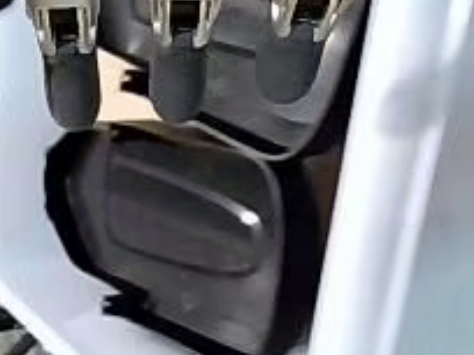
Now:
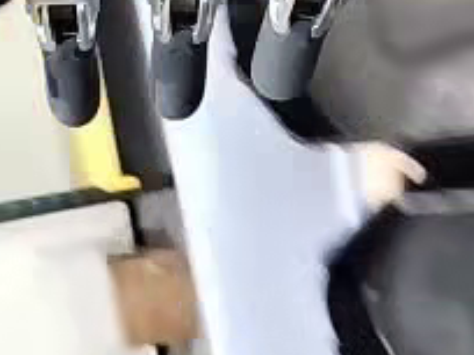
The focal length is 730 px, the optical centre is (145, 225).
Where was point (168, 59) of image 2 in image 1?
on the gripper
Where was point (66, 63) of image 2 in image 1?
on the gripper
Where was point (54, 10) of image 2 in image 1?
on the gripper
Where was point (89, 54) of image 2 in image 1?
on the gripper
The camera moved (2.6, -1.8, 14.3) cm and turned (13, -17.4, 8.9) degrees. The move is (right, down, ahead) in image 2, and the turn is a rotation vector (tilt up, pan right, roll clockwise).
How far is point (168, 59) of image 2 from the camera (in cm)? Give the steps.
Same point in image 1: it moves with the camera, so can't triangulate
Depth by eye ≈ 15.0 cm
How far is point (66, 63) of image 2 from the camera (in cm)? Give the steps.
Same point in image 1: it moves with the camera, so can't triangulate
Depth by eye ≈ 15.4 cm
